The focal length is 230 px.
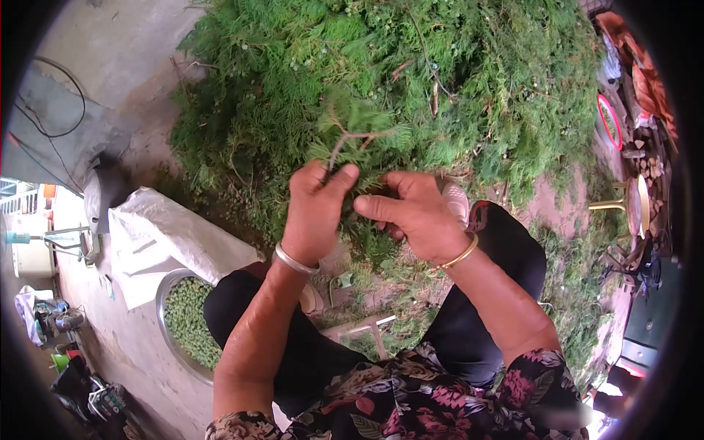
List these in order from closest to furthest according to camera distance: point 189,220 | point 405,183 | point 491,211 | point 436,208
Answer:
point 436,208, point 405,183, point 491,211, point 189,220

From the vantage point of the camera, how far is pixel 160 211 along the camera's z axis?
1.881 feet

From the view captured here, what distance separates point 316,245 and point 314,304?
1.445 ft

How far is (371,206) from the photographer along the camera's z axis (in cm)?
22.2

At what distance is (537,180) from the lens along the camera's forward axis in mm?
627

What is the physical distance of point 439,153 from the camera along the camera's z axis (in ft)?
2.11

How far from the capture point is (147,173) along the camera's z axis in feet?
2.62

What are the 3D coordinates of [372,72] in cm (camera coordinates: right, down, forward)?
(7.5, -34.6, 48.4)

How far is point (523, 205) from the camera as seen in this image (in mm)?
640

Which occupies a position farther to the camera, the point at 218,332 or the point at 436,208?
the point at 218,332

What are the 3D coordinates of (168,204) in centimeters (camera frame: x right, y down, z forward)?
(-60.2, -2.3, 61.2)

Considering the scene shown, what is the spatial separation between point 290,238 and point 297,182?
0.06 metres

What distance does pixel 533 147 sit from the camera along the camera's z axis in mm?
489

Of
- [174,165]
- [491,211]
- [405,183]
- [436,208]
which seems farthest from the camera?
[174,165]

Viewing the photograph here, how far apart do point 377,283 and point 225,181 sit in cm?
62.9

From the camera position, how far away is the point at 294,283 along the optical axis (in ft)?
0.74

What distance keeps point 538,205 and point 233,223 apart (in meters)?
1.15

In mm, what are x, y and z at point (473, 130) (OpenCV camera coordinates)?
(376, -231, 540)

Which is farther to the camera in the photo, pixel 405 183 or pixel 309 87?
pixel 309 87

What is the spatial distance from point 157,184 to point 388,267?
3.418ft

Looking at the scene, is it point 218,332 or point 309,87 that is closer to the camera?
point 218,332

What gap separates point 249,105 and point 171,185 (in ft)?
1.82

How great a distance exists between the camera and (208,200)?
2.417 ft
